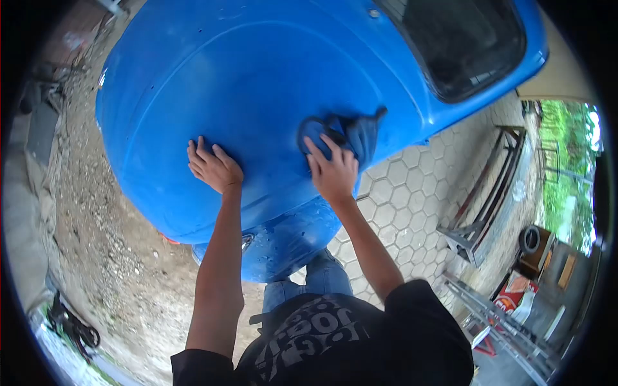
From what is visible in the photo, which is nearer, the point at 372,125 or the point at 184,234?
the point at 372,125

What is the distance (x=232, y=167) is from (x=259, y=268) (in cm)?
44.3

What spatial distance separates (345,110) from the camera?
407 millimetres

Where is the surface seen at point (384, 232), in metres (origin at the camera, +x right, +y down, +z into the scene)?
(0.647, 0.263, 1.560)

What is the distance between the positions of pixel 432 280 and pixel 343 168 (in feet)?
7.488

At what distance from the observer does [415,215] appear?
1.585m

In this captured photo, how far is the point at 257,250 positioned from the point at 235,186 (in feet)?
1.072

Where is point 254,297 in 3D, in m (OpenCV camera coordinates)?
(-0.438, 0.803, 1.462)

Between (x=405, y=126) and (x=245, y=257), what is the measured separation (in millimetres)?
656

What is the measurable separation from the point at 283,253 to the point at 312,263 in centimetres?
23.1

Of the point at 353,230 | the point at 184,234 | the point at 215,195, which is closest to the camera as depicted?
the point at 353,230

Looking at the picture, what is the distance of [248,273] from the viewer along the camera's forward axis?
28.08 inches

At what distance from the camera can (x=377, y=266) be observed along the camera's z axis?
385 millimetres

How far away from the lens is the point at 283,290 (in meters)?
0.651

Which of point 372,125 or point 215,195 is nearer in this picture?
point 372,125

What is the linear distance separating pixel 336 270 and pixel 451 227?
172.7 centimetres

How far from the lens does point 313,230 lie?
695mm

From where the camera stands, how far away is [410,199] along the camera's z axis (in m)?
1.543

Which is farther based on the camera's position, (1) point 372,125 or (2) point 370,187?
(2) point 370,187

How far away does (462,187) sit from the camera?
165.4 cm

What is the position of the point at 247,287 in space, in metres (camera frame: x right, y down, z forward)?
(-0.503, 0.738, 1.512)

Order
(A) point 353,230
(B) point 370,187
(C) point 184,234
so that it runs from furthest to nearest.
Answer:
1. (B) point 370,187
2. (C) point 184,234
3. (A) point 353,230

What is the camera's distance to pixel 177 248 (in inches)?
53.32
